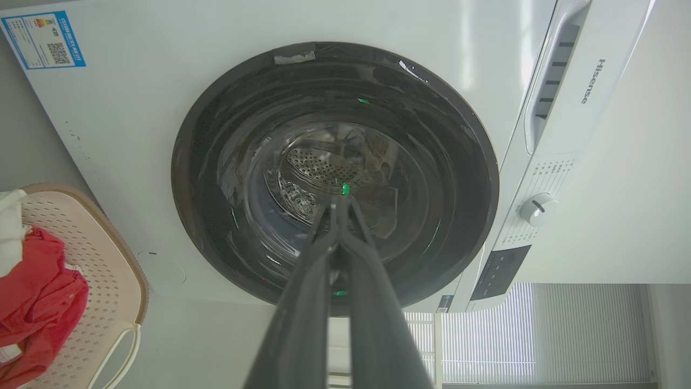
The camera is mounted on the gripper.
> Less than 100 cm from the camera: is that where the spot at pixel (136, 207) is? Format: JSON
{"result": true}
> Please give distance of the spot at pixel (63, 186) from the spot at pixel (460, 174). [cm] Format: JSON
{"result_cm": 54.8}
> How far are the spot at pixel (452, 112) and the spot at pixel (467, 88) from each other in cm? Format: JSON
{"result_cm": 4.2}
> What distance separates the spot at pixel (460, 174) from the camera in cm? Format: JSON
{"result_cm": 38.3}
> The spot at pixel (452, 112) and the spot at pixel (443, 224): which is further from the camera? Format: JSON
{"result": "spot at pixel (443, 224)"}
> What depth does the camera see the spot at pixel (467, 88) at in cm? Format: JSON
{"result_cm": 33.6}
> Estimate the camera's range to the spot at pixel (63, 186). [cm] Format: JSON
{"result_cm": 33.6}
